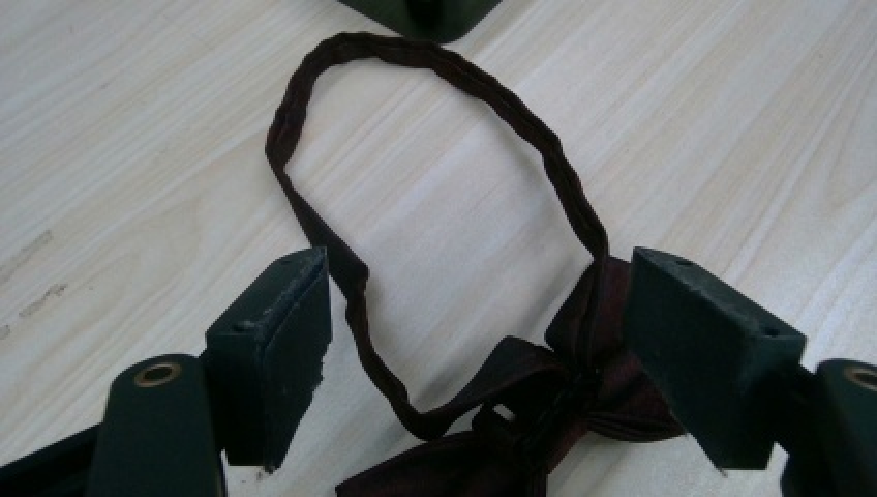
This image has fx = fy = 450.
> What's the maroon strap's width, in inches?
Around 3.6 inches, I'd say.
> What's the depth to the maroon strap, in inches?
I'd say 4.2 inches.
